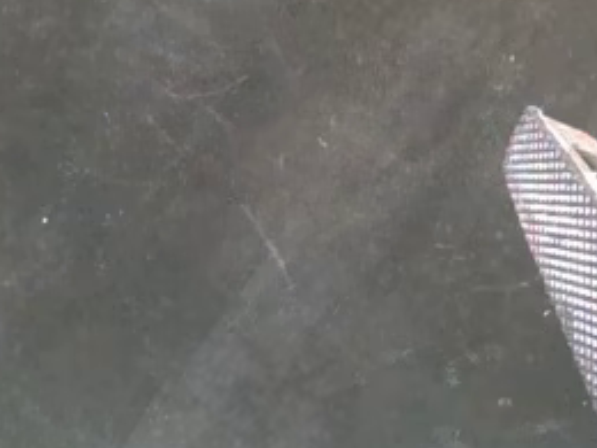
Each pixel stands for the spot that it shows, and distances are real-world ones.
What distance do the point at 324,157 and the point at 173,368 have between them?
9.3 centimetres

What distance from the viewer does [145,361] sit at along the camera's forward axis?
0.262 metres

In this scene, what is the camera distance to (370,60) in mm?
283

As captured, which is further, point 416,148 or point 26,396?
point 416,148

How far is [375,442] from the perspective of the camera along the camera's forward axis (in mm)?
262

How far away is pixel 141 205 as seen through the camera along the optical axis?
27.1cm

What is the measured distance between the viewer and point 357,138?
278mm

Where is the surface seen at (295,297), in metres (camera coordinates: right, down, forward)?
(-0.002, 0.025, 0.268)

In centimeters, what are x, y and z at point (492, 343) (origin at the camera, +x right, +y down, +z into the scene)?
(6.4, 4.0, 26.8)

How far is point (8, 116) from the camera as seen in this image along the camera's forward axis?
27.4 centimetres

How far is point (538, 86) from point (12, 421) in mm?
224

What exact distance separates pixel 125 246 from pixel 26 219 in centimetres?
3.9

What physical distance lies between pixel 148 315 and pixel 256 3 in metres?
0.126

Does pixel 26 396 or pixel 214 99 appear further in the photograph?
pixel 214 99

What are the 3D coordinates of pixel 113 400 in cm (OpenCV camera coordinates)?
(-6.5, 6.2, 26.0)

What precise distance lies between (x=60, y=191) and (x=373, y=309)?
121 mm

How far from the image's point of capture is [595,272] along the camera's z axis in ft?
0.362

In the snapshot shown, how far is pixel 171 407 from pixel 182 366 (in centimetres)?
1.4

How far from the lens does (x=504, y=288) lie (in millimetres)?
272

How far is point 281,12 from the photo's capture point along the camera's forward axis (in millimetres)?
285
